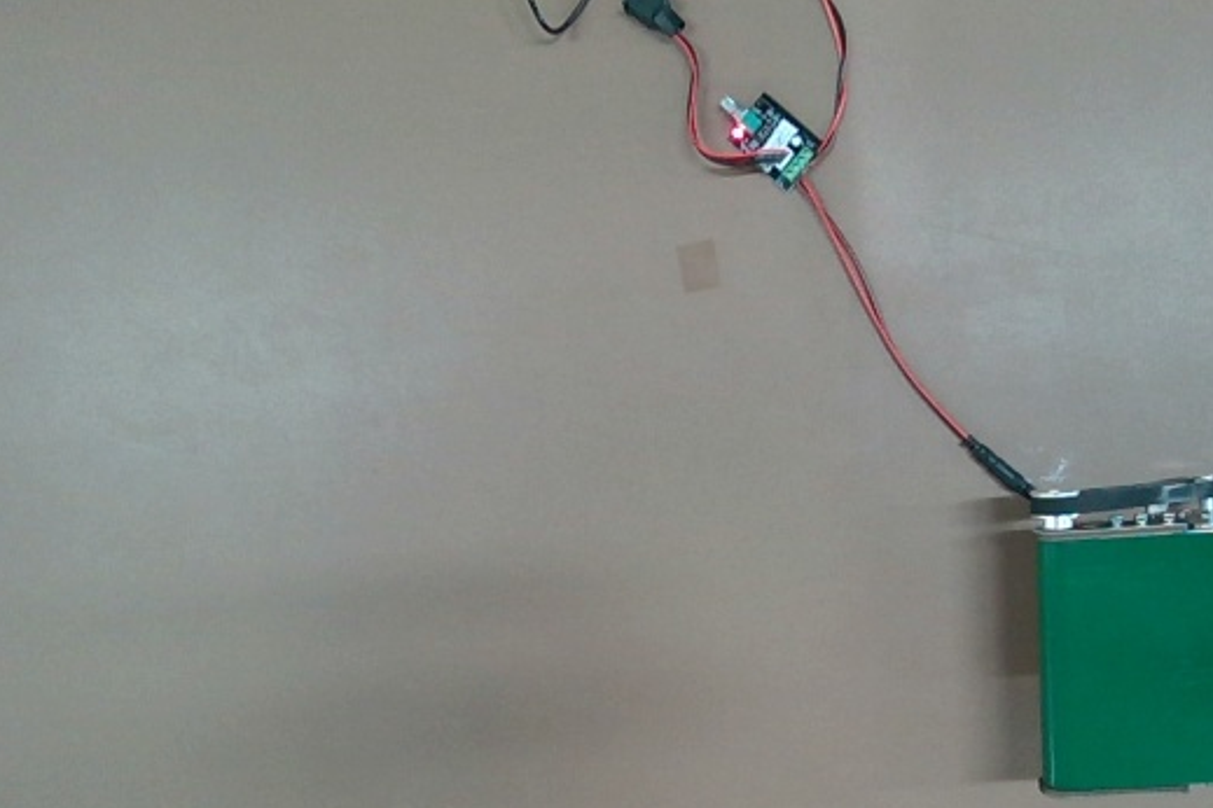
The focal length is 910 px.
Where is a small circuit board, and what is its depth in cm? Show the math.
Location: (760, 124)
Endpoints: (726, 98), (807, 169)
Size in pixels = sqrt((807 - 726)**2 + (169 - 98)**2) = 108 px
Physical size ~ 6.6 cm
Distance = focal length * physical size / size in pixels = 910 * 6.6 / 108 = 55.6 cm
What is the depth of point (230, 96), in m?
0.574
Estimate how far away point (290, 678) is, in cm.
62.7
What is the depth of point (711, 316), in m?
0.572
